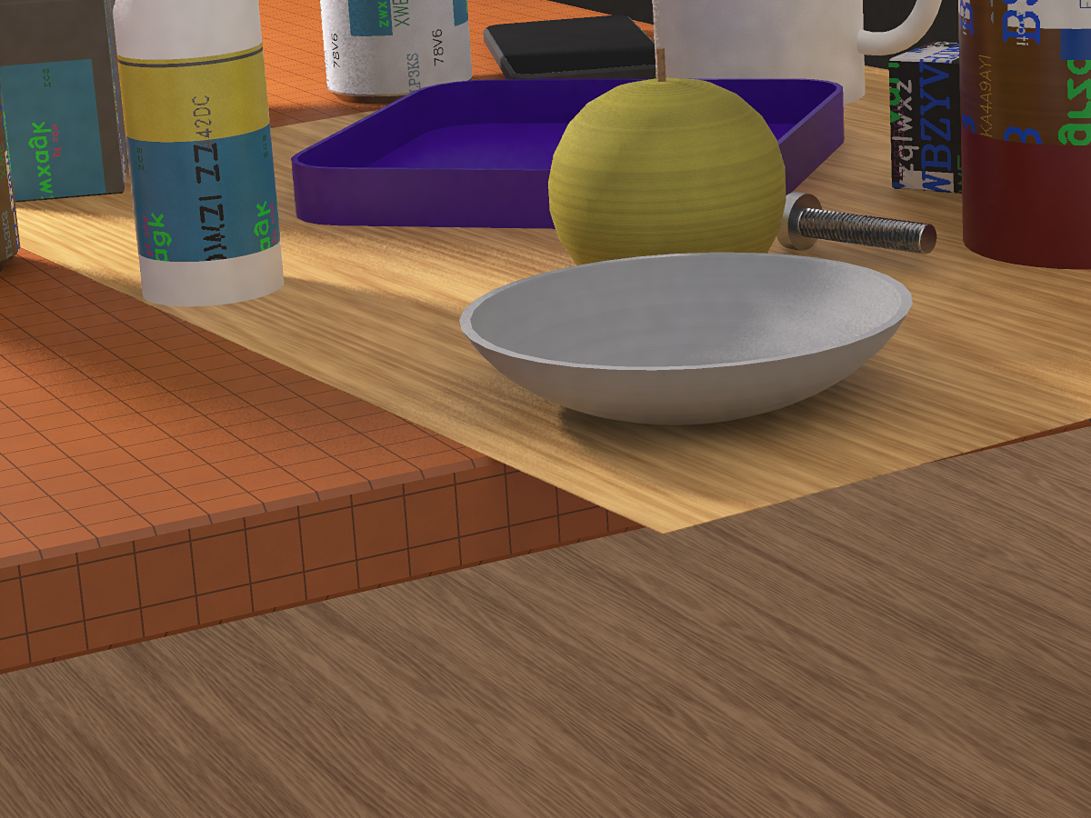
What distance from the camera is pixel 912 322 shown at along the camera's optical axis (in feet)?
2.73

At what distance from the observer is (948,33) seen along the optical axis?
16.351ft

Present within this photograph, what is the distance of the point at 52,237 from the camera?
3.327 ft

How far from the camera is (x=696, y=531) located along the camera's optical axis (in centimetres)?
331.1

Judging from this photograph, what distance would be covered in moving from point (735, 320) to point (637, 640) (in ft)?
7.20

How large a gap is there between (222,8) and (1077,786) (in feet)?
6.08

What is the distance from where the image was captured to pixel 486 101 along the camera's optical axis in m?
1.16

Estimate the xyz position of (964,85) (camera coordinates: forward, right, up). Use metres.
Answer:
(0.899, 0.136, 0.105)

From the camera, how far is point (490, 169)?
98.0cm

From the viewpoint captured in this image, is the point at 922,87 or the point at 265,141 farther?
the point at 922,87

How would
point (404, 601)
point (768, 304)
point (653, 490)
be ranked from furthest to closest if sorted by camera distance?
point (404, 601) → point (768, 304) → point (653, 490)

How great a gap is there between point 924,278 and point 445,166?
0.26m

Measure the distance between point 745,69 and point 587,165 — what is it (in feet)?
1.05

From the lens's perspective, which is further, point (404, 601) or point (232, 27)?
point (404, 601)

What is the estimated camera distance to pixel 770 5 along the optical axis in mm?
1140

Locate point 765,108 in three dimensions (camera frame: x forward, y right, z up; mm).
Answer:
(1120, 89, 121)

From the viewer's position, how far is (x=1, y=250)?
3.138 ft
